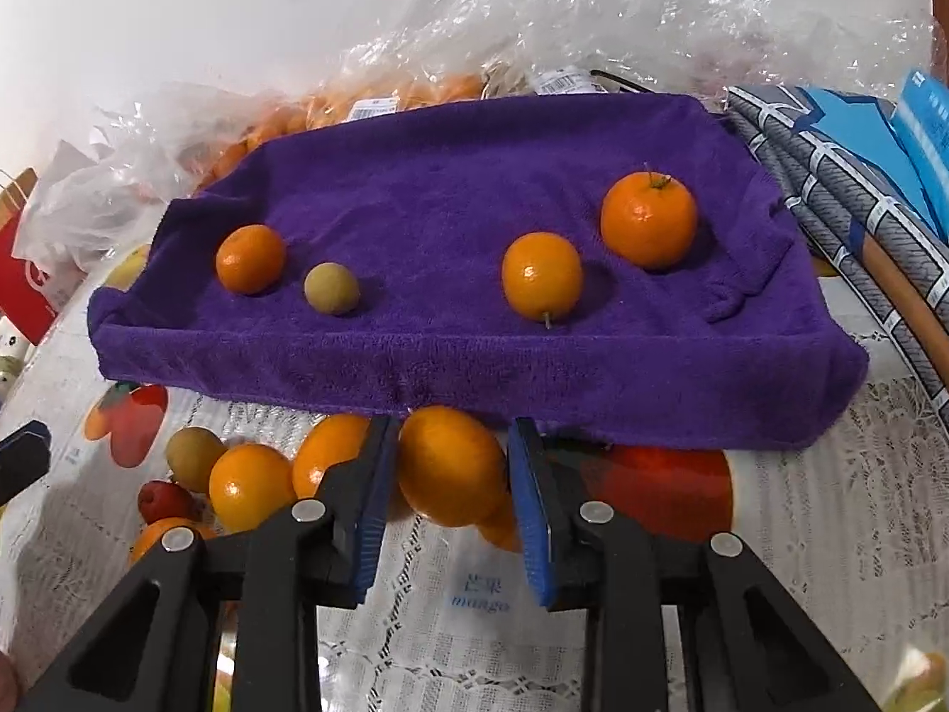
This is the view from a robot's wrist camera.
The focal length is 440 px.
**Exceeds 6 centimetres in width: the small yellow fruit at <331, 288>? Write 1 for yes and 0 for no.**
0

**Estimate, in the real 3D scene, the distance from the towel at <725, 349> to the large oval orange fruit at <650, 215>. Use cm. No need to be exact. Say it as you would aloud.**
seven centimetres

